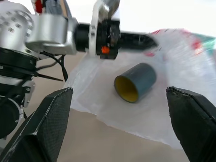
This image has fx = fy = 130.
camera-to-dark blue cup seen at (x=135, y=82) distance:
28.5 cm
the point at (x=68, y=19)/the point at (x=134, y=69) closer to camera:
the point at (x=68, y=19)
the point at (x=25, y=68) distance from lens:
21.7 cm
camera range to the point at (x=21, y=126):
5.9 cm
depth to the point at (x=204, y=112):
6.3 cm
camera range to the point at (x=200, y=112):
6.4 cm
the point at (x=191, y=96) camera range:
7.4 cm
